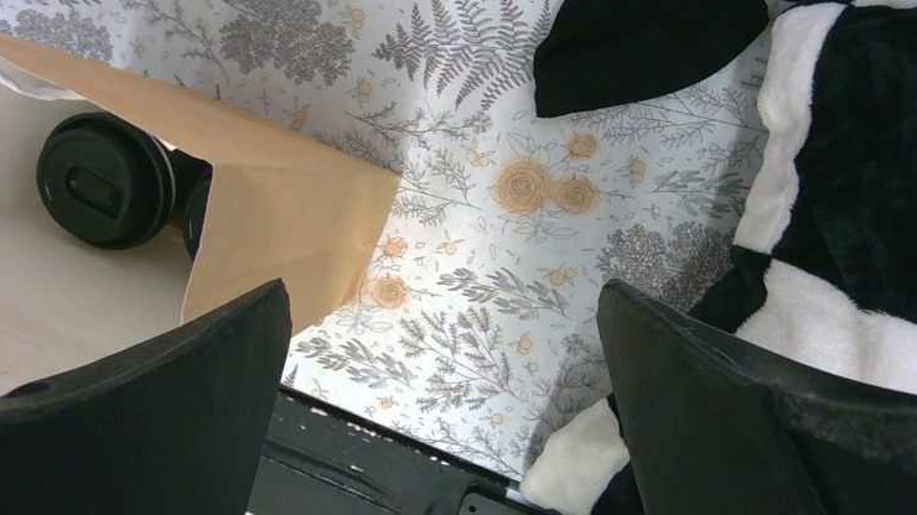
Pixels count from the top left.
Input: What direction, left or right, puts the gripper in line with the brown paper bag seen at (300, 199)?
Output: Left, no doubt.
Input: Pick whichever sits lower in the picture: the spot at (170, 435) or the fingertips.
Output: The spot at (170, 435) is lower in the picture.
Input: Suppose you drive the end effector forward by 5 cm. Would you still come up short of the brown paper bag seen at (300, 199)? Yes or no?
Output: Yes
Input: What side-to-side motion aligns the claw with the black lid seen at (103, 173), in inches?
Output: 8.2 in left, approximately.
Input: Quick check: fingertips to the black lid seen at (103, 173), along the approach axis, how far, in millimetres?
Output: 150 mm.
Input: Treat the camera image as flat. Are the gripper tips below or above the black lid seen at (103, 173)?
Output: In the camera image, the gripper tips are below the black lid seen at (103, 173).
